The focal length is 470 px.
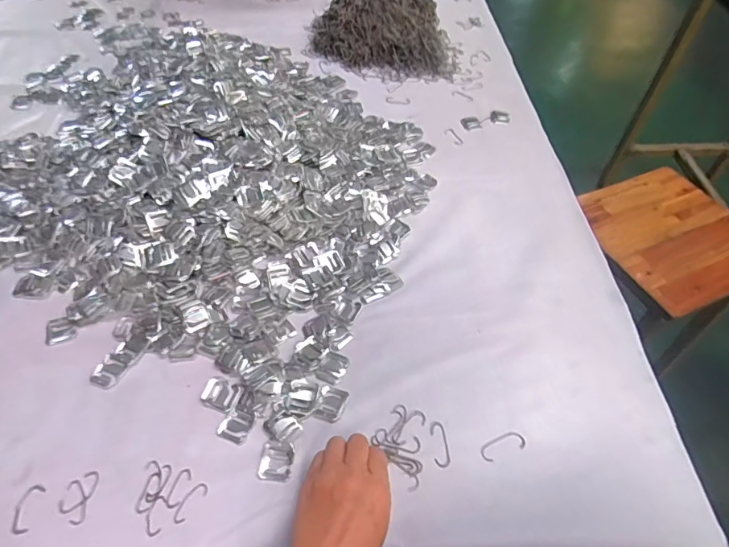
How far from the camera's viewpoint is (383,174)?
68.3 centimetres

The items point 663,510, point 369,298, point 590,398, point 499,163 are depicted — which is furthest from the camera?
point 499,163

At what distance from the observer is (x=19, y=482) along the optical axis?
0.427 m

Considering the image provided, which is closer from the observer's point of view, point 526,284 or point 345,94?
point 526,284

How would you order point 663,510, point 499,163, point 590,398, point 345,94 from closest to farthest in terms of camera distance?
point 663,510 < point 590,398 < point 499,163 < point 345,94

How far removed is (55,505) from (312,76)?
73.7 cm

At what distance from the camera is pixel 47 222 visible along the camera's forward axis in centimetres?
60.2

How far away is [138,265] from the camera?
564mm

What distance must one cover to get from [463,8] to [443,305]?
80.9 cm

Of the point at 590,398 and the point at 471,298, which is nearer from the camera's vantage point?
the point at 590,398

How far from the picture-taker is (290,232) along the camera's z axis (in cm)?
61.2

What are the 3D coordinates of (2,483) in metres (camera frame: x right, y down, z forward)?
(-0.332, 0.193, 0.427)

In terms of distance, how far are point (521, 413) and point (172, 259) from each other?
43.6cm

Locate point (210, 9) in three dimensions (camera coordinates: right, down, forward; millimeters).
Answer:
(-339, -582, 1024)

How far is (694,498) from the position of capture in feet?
1.416

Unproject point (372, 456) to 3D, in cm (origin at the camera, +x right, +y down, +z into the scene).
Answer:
(0.7, 15.8, 40.1)

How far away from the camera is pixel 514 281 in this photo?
582 millimetres

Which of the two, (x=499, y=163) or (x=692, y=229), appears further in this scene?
(x=692, y=229)

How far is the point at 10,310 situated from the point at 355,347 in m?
0.403

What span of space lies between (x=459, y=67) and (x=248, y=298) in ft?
2.076

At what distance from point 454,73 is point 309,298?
1.887 feet

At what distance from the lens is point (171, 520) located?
41.3cm

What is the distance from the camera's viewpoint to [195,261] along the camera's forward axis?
0.570m
